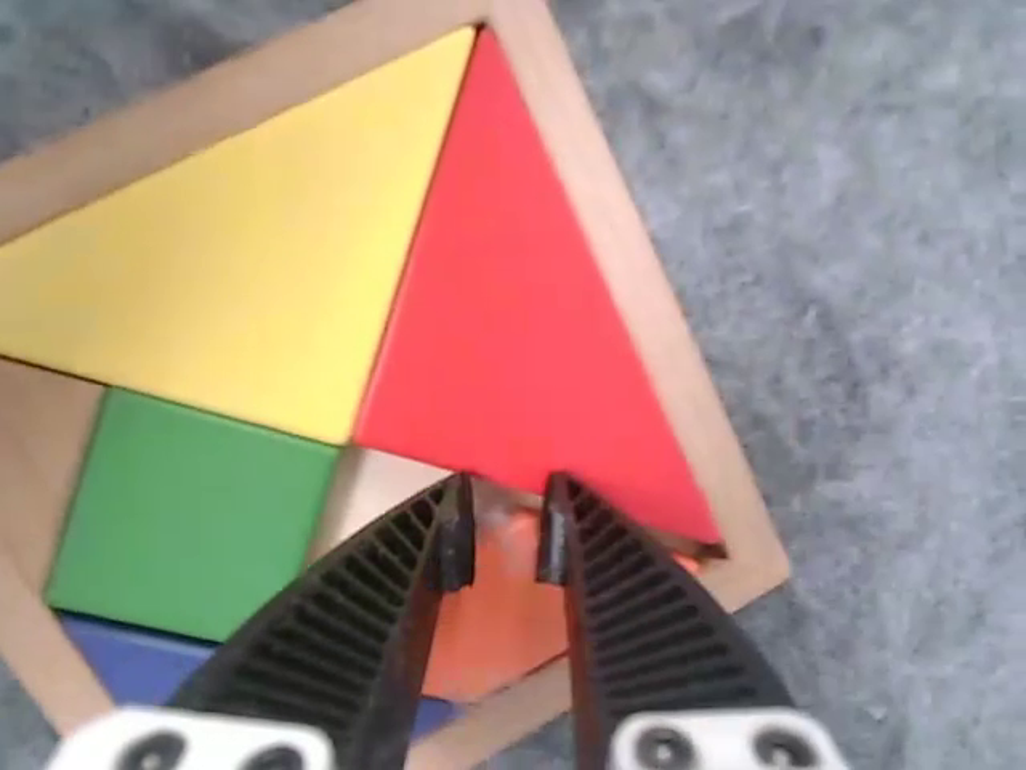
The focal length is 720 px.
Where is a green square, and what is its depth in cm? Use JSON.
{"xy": [197, 504], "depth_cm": 11.3}
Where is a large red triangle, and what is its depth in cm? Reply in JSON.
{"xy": [510, 377], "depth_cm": 12.3}
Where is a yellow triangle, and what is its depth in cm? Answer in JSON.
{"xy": [226, 284], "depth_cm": 11.1}
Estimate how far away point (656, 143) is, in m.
0.129
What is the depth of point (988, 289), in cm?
14.6
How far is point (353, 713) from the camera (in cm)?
8.0
